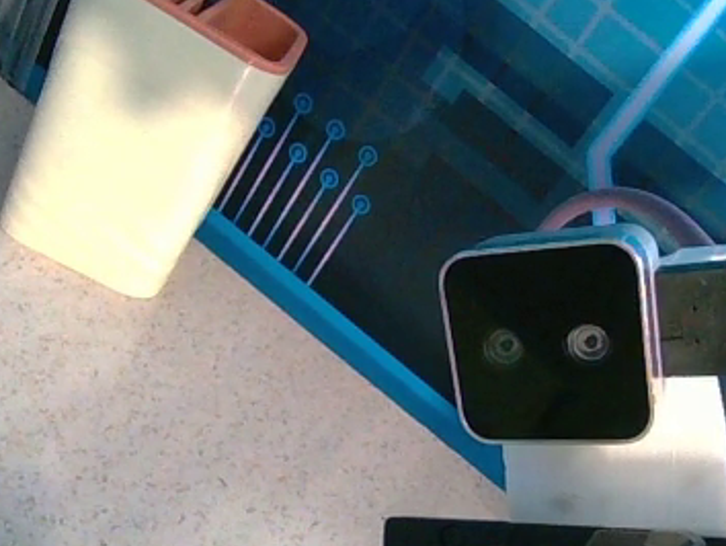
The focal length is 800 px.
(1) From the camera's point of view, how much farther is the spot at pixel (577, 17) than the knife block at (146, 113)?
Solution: 3.4 inches
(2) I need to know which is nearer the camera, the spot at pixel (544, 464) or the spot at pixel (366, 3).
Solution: The spot at pixel (544, 464)
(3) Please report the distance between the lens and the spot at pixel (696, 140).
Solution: 23.5 inches
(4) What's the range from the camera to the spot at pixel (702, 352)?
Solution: 6.0 inches
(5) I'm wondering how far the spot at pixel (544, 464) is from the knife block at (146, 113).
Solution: 16.5 inches
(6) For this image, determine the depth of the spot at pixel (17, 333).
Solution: 20.2 inches
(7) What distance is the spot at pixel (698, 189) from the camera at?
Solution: 23.8 inches
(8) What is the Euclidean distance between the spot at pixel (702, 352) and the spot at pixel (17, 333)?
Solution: 18.0 inches
